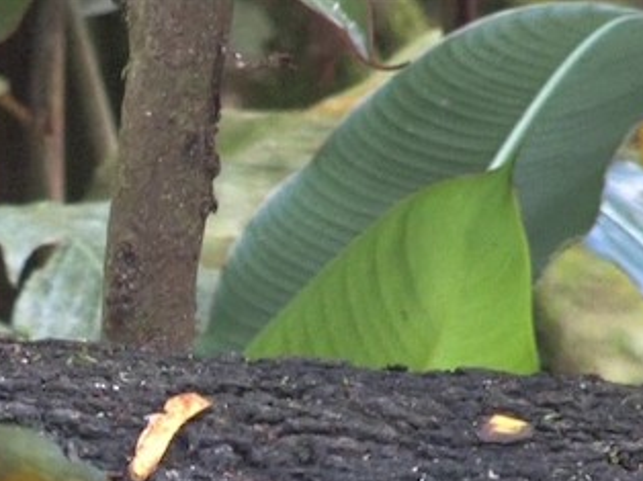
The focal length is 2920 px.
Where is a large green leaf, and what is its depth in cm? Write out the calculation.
Location: (422, 287)
Opposite edges: (246, 353), (527, 248)
Apparent size = sqrt((527 - 246)^2 + (353 - 248)^2) = 300 px
True size ≈ 18.1 cm
Depth = focal length * true size / apparent size = 2920 * 18.1 / 300 = 176.2 cm
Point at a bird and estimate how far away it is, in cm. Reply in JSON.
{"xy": [17, 467], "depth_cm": 148.6}
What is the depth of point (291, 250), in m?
1.973
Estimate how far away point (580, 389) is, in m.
1.605
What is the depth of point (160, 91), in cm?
169.5
